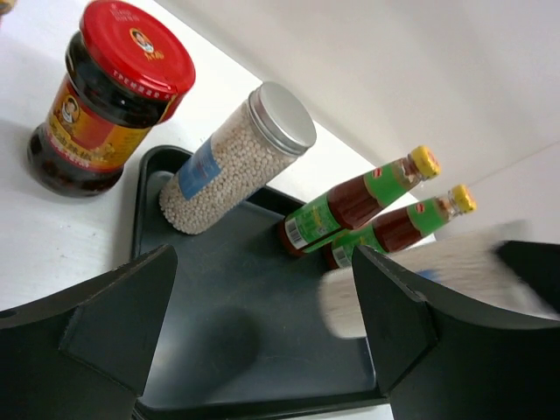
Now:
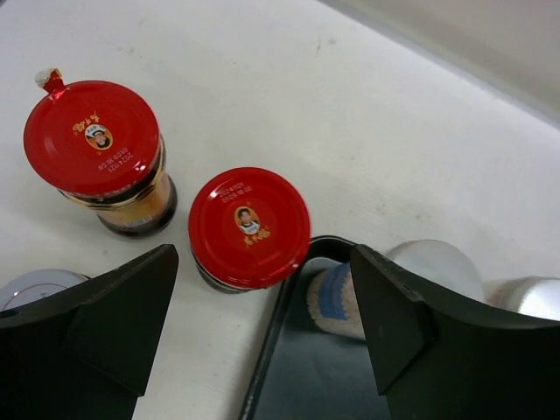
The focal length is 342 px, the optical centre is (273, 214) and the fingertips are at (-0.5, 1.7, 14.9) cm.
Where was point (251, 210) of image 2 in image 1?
[143, 34]
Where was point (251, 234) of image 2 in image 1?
[148, 52]
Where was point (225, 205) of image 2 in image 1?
[118, 21]
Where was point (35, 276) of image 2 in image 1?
out of view
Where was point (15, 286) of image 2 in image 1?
out of view
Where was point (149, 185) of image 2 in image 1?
out of view
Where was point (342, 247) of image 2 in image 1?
[183, 157]
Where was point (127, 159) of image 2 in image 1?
out of view
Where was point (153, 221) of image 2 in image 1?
out of view
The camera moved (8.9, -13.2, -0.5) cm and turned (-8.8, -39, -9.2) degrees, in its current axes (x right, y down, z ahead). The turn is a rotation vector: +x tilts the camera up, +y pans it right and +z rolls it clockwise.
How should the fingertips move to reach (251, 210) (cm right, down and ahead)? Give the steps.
Match in image 1: (143, 34)
Lens distortion: small
With the camera's turn undone = (143, 34) rotated by (8.8, 39, 9.2) degrees = (424, -44)
Shift in y = -44 − 210 = -254 px
Pixels from centre = -44 − 214 = -258 px
Depth = (focal length × move down − pixels from centre × move ahead) ÷ shift = (342 × (-13.2) − (-258) × (-0.5)) ÷ (-254) = (-4514.4 − 129) ÷ (-254) = -4643.4 ÷ (-254) = 18.3 cm
Right of the camera = (x − centre x) × depth ÷ focal length = (251 − 273) × 18.3 ÷ 342 = -1.2 cm
Down from the camera = (y − centre y) × depth ÷ focal length = (210 − 214) × 18.3 ÷ 342 = -0.2 cm
From the fingertips = (right, down, depth) − fingertips = (-1.2, -0.2, 18.3) − (-0.5, 1.7, 14.9) = (-0.7, -1.9, 3.4) cm
Would the fingertips close on that exact spot? no
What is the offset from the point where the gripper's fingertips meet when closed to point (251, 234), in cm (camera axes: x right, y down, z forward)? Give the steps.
Match in image 1: (148, 52)
Lens distortion: small
With the camera's turn undone = (148, 52) rotated by (8.8, 39, 9.2) degrees = (426, -23)
Shift in y = -23 − 234 = -257 px
Pixels from centre = -23 − 214 = -237 px
Depth = (focal length × move down − pixels from centre × move ahead) ÷ shift = (342 × (-13.2) − (-237) × (-0.5)) ÷ (-257) = (-4514.4 − 118.5) ÷ (-257) = -4632.9 ÷ (-257) = 18.0 cm
Right of the camera = (x − centre x) × depth ÷ focal length = (251 − 273) × 18.0 ÷ 342 = -1.2 cm
Down from the camera = (y − centre y) × depth ÷ focal length = (234 − 214) × 18.0 ÷ 342 = 1.1 cm
From the fingertips = (right, down, depth) − fingertips = (-1.2, 1.1, 18.0) − (-0.5, 1.7, 14.9) = (-0.7, -0.6, 3.1) cm
Would the fingertips close on that exact spot? no
